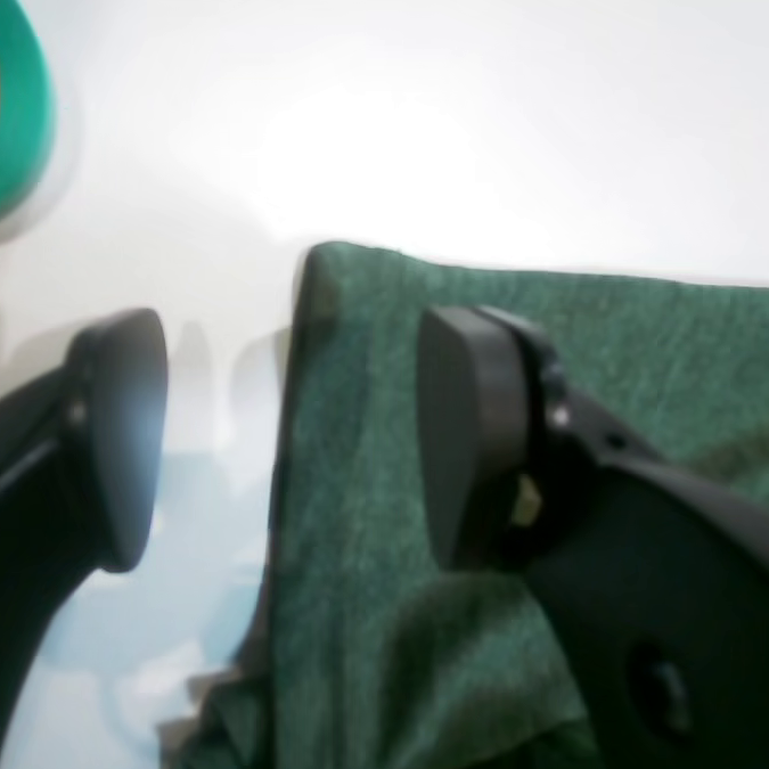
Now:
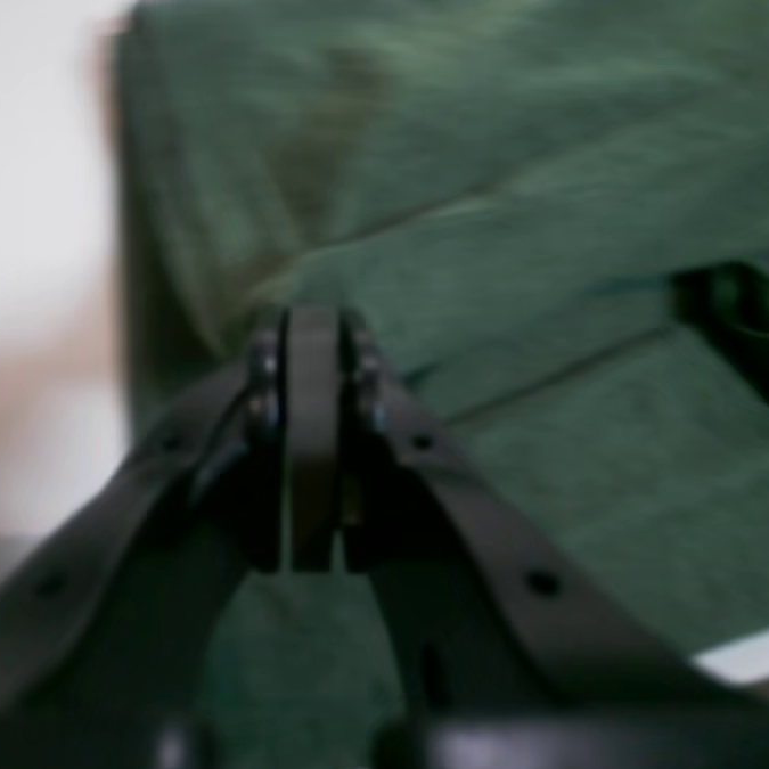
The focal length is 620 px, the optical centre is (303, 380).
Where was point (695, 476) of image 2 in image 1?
out of view
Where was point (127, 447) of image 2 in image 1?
out of view
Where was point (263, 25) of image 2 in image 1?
[391, 659]
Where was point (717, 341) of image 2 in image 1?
out of view
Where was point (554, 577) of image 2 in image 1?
on the gripper
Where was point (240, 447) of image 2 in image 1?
on the gripper
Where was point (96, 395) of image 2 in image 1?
out of view
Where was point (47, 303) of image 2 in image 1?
out of view
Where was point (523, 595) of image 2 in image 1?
on the gripper
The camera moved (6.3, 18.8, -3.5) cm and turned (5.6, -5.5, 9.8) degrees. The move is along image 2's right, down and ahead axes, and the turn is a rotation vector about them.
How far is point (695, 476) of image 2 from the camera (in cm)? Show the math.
In image 1: out of view, so can't triangulate
Depth: about 20.1 cm
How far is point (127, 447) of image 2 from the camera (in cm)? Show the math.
In image 1: out of view, so can't triangulate
Depth: about 18.9 cm
